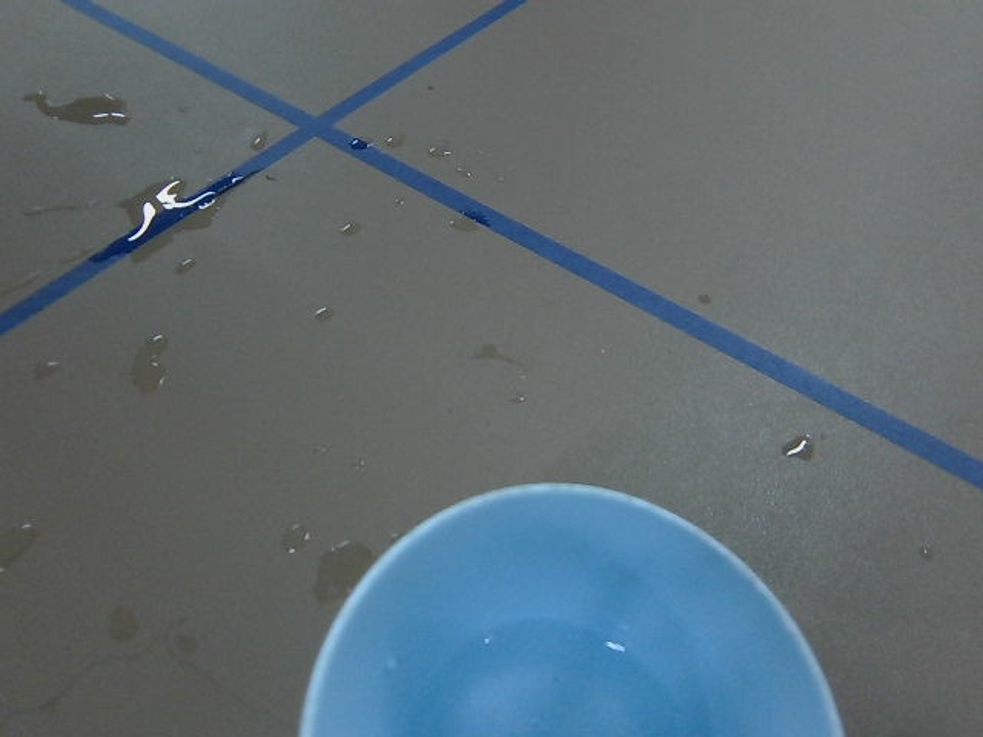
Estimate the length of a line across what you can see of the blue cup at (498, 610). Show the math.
Actual span ~ 7.2 cm
Opposite edges: (341, 610), (784, 610)
Span in pixels = 784 - 341 = 443 px
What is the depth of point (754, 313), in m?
0.258
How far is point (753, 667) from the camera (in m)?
0.123
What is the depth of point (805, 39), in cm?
37.0
